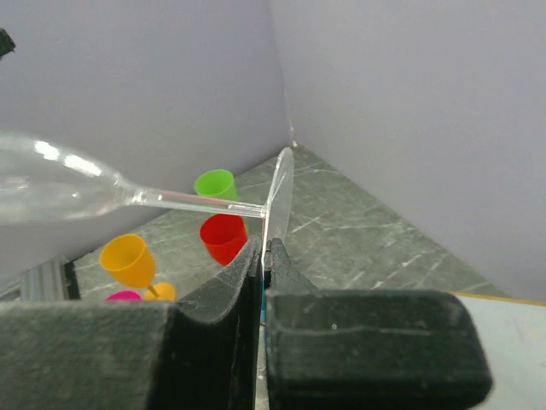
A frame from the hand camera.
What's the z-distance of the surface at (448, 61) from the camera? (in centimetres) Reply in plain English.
Roughly 49.3 centimeters from the viewpoint.
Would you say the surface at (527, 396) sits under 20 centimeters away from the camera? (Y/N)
N
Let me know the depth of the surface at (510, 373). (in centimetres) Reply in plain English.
42.6 centimeters from the camera.
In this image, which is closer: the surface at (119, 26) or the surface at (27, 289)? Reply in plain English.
The surface at (119, 26) is nearer the lens.
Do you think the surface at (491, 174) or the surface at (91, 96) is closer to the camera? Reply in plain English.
The surface at (491, 174), by the look of it.
